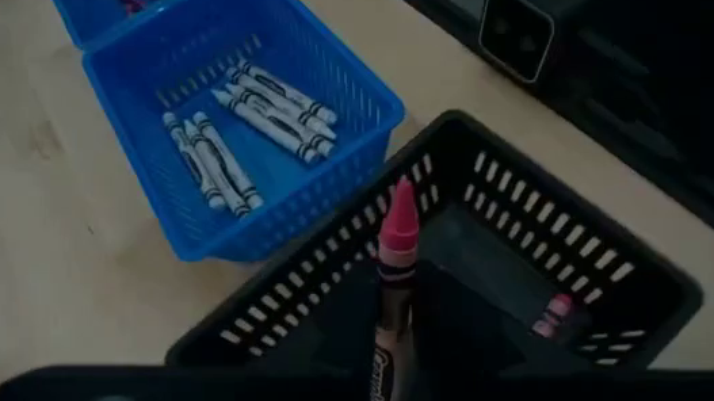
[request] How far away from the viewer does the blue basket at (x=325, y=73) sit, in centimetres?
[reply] Approximately 23.8 centimetres.
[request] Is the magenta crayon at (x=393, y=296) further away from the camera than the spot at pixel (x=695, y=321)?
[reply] no
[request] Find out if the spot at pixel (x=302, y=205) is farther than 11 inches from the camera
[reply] no
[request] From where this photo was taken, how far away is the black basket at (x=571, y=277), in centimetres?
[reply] Looks like 18.4 centimetres.
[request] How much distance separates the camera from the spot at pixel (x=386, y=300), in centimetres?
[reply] About 10.3 centimetres from the camera.
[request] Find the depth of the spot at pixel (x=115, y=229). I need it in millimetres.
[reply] The camera is 254 millimetres from the spot at pixel (x=115, y=229).
